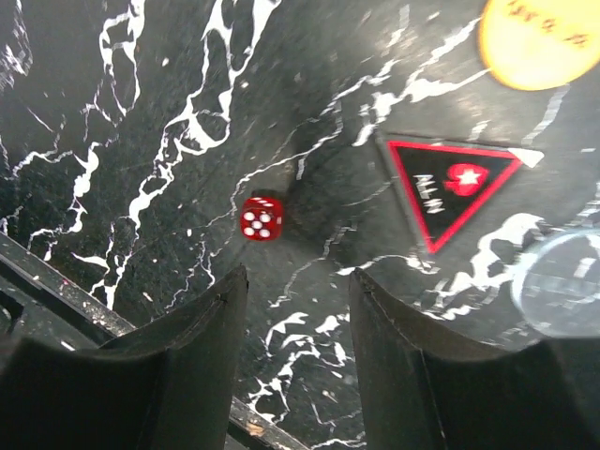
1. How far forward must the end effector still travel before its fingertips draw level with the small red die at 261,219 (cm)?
3.4 cm more.
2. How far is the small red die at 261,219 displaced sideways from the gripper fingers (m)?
Maybe 0.017 m left.
